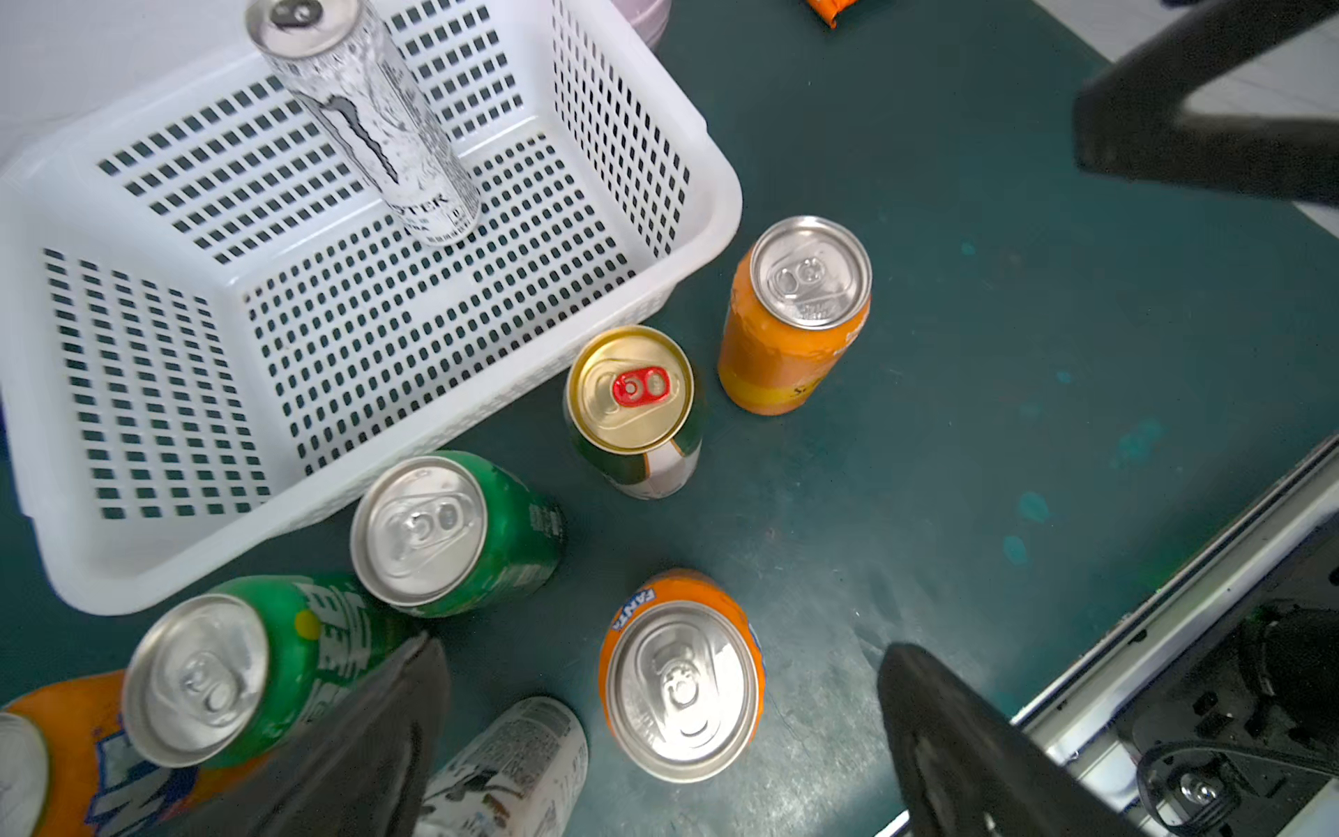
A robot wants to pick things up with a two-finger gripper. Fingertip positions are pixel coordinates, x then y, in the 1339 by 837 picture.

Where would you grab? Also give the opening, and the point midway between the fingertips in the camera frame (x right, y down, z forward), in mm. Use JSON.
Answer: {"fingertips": [[713, 276], [872, 348]], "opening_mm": 83, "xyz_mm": [63, -44, 229]}

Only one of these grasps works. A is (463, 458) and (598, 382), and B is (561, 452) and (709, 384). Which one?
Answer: B

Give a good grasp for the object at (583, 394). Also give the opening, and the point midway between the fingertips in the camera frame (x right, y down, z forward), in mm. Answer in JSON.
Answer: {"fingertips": [[554, 446], [714, 384]], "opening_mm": 80, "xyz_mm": [-13, 4, 221]}

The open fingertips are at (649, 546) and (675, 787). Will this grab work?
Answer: Yes

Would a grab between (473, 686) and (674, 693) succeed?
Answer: No

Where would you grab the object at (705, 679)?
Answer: [[579, 653], [780, 661]]

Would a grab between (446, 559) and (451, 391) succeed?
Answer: No

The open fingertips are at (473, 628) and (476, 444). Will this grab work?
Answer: Yes

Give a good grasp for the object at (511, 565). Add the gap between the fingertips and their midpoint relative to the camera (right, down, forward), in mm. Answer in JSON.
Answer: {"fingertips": [[439, 638], [474, 435]], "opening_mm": 83, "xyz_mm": [-92, 53, 210]}

